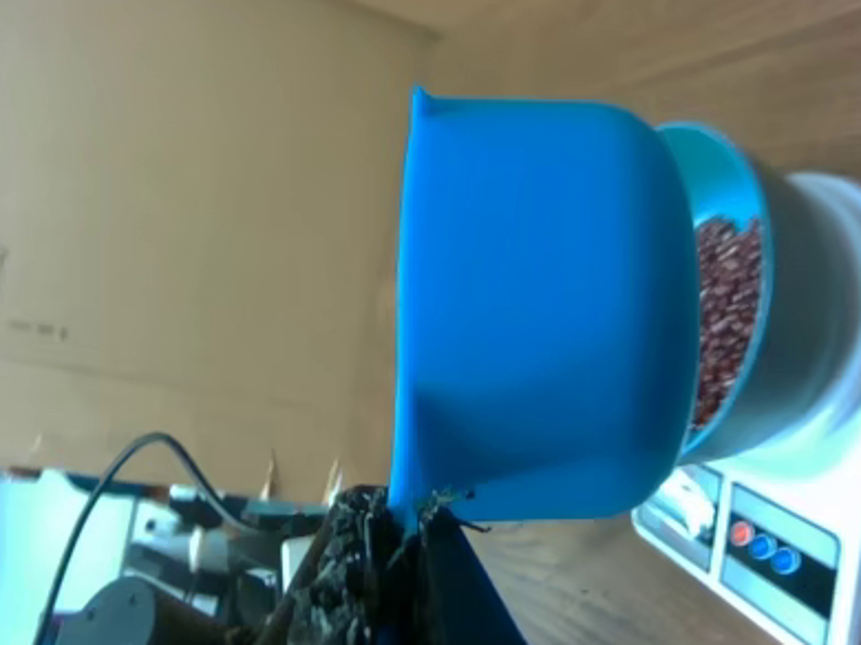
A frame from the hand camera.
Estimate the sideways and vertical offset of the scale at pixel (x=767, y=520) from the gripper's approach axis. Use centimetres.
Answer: It's 17.2 centimetres right and 18.1 centimetres down in the gripper's frame.
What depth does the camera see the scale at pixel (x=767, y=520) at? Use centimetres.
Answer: Roughly 34.6 centimetres from the viewpoint.
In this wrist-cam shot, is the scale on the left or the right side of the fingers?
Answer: From what I can see, right.
